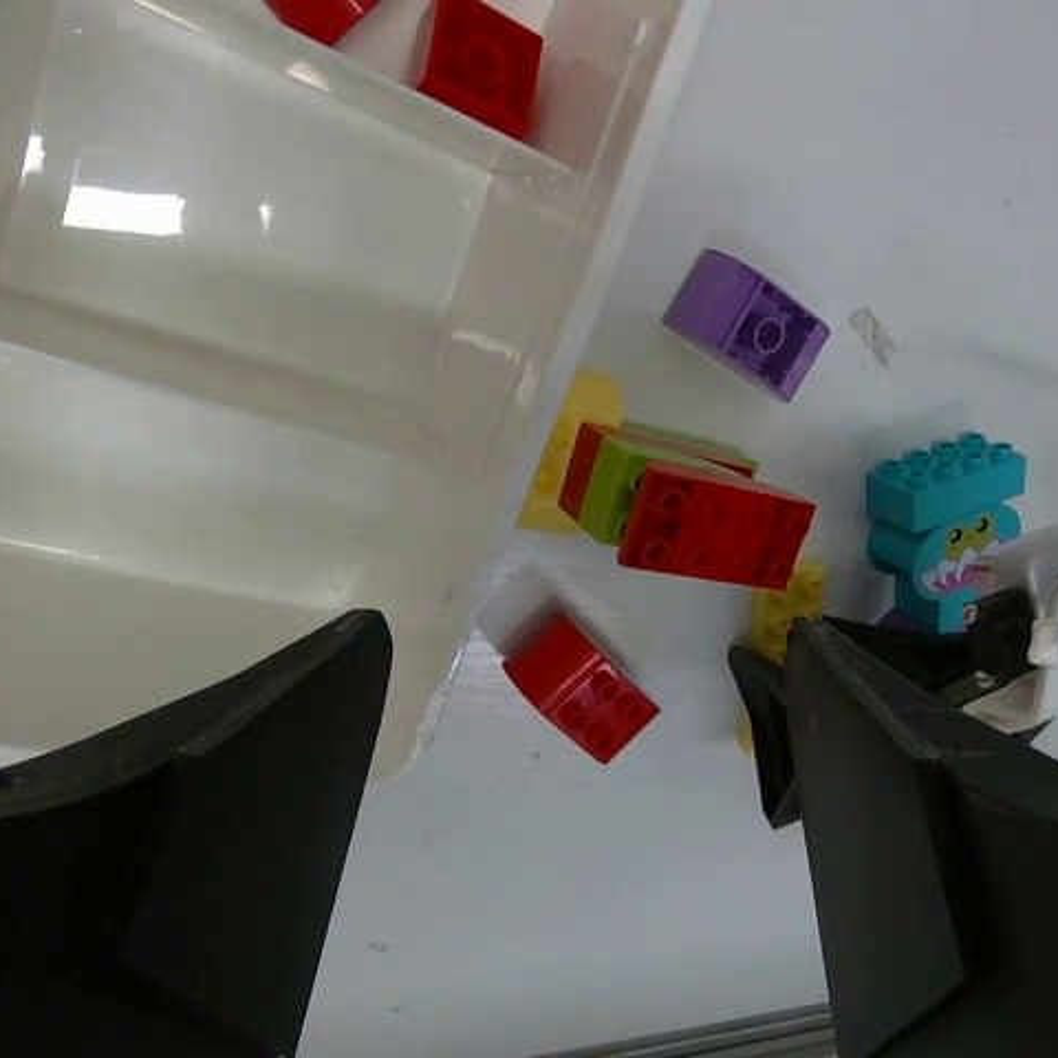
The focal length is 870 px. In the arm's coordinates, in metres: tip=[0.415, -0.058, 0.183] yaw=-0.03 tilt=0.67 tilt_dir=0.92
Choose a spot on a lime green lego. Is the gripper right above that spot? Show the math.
Lime green lego: at (622, 457)
Going straight down, the gripper lands at: (413, 456)
Error right in the picture ≈ 0.062 m
Error up in the picture ≈ -0.003 m
Picture right, in the arm's axes = (cos(yaw), sin(yaw)) = (cos(-0.03), sin(-0.03)) = (1.000, -0.030)
Picture up, in the arm's axes = (-sin(yaw), cos(yaw)) = (0.030, 1.000)
Move = error right · picture right + error up · picture up = 0.062 · (1.000, -0.030) + (-0.003) · (0.030, 1.000) = (0.062, -0.005) m
New position = tip + move = (0.415, -0.058) + (0.062, -0.005) = (0.477, -0.063) m
Length of the move = √(0.062² + (-0.005)²) = 0.062 m
Lined up (within 0.02 m)? 0.062 ≥ 0.02, so no
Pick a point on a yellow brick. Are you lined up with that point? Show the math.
Yellow brick: at (770, 627)
Going straight down, the gripper lands at: (413, 456)
Error right in the picture ≈ 0.158 m
Error up in the picture ≈ -0.102 m
Picture right, in the arm's axes = (cos(yaw), sin(yaw)) = (cos(-0.03), sin(-0.03)) = (1.000, -0.030)
Picture up, in the arm's axes = (-sin(yaw), cos(yaw)) = (0.030, 1.000)
Move = error right · picture right + error up · picture up = 0.158 · (1.000, -0.030) + (-0.102) · (0.030, 1.000) = (0.155, -0.107) m
New position = tip + move = (0.415, -0.058) + (0.155, -0.107) = (0.570, -0.165) m
Length of the move = √(0.155² + (-0.107)²) = 0.188 m
Lined up (within 0.02 m)? 0.188 ≥ 0.02, so no
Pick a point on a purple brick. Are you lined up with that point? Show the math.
Purple brick: at (730, 309)
Going straight down, the gripper lands at: (413, 456)
Error right in the picture ≈ 0.121 m
Error up in the picture ≈ 0.037 m
Picture right, in the arm's axes = (cos(yaw), sin(yaw)) = (cos(-0.03), sin(-0.03)) = (1.000, -0.030)
Picture up, in the arm's axes = (-sin(yaw), cos(yaw)) = (0.030, 1.000)
Move = error right · picture right + error up · picture up = 0.121 · (1.000, -0.030) + 0.037 · (0.030, 1.000) = (0.122, 0.033) m
New position = tip + move = (0.415, -0.058) + (0.122, 0.033) = (0.537, -0.025) m
Length of the move = √(0.122² + 0.033²) = 0.126 m
Lined up (within 0.02 m)? 0.126 ≥ 0.02, so no
